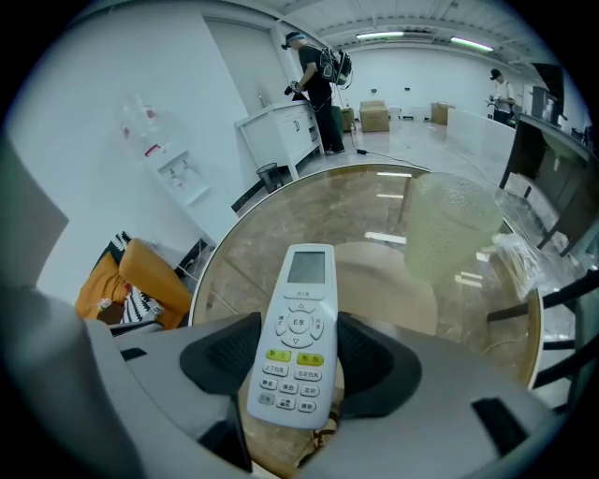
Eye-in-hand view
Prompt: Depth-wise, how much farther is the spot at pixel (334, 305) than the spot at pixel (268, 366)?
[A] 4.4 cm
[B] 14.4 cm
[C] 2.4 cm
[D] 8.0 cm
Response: [C]

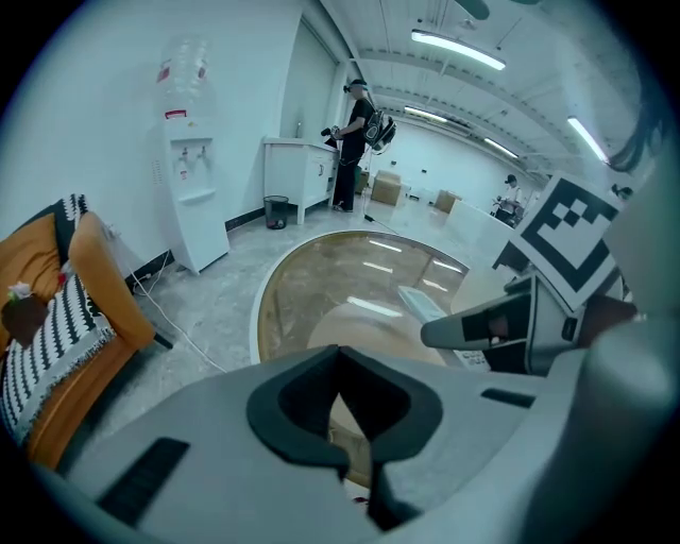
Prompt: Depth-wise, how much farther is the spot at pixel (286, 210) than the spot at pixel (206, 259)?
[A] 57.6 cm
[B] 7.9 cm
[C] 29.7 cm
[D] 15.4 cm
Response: [A]

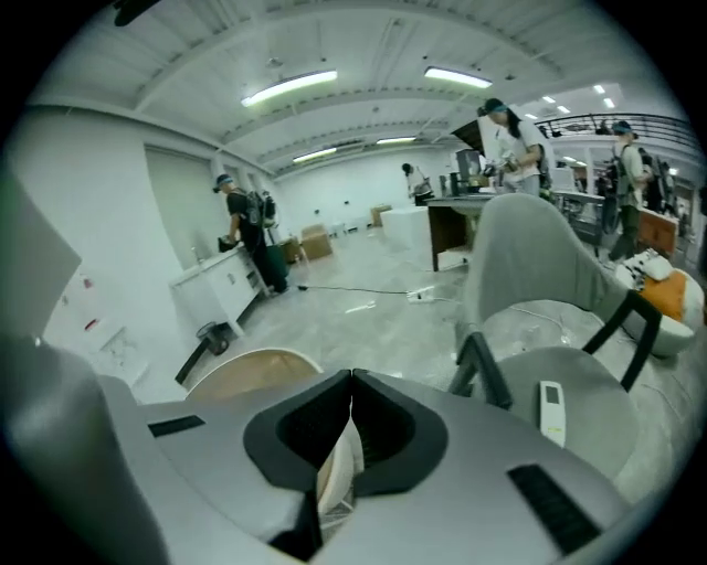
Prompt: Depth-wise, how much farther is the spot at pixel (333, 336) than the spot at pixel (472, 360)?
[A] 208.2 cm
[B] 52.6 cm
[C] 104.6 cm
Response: [C]

